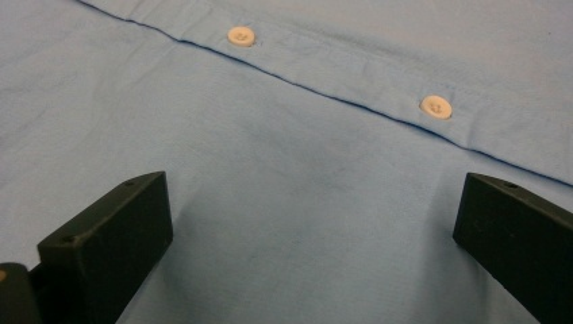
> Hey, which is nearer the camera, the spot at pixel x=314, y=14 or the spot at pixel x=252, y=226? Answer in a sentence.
The closer one is the spot at pixel x=252, y=226.
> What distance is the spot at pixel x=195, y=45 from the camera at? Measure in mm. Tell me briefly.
183 millimeters.
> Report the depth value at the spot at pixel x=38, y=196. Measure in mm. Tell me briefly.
Estimated at 135 millimeters.
